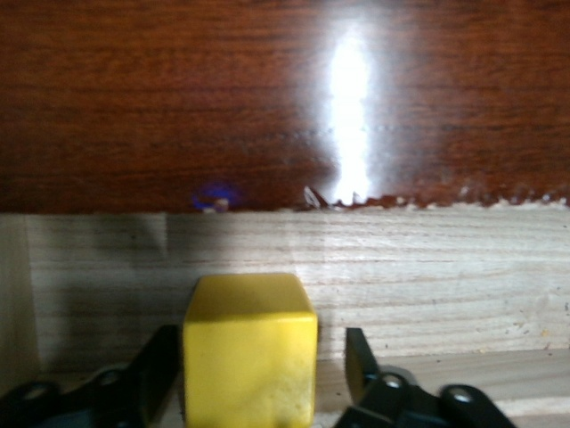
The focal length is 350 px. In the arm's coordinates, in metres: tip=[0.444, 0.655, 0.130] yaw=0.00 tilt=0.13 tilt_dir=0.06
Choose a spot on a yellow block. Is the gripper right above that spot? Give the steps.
Yellow block: at (250, 358)
Spot straight below the gripper: (264, 340)
Offset right in the picture ≈ -0.007 m
Offset up in the picture ≈ 0.012 m, after correcting for the viewing angle (in raw pixels, the point is below the landing spot)
Picture right, in the arm's axes = (cos(yaw), sin(yaw)) = (cos(0.00), sin(0.00)) = (1.000, 0.000)
Picture up, in the arm's axes = (-sin(yaw), cos(yaw)) = (0.000, 1.000)
Move = offset right × picture right + offset up × picture up = -0.007 × (1.000, 0.000) + 0.012 × (0.000, 1.000) = (-0.007, 0.012) m
Target = tip + move = (0.444, 0.655) + (-0.007, 0.012) = (0.437, 0.667) m
Length of the move = √((-0.007)² + 0.012²) = 0.014 m
Lined up (within 0.02 m)? 0.014 < 0.02, so yes
